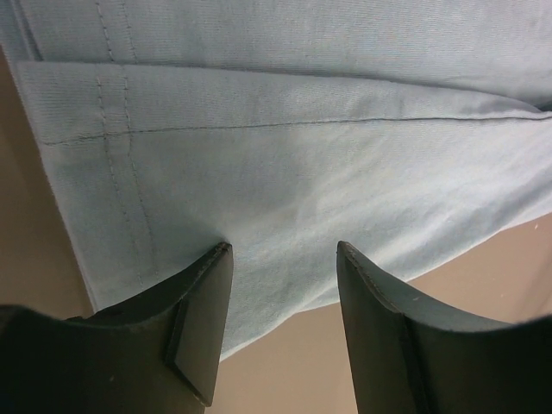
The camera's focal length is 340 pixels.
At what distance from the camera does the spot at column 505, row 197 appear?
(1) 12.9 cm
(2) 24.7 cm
2
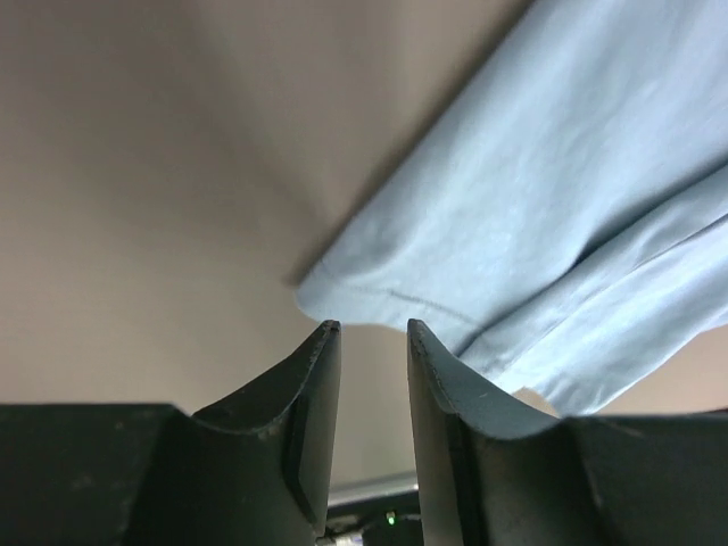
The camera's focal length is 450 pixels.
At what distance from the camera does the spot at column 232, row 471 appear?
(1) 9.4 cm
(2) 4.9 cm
2
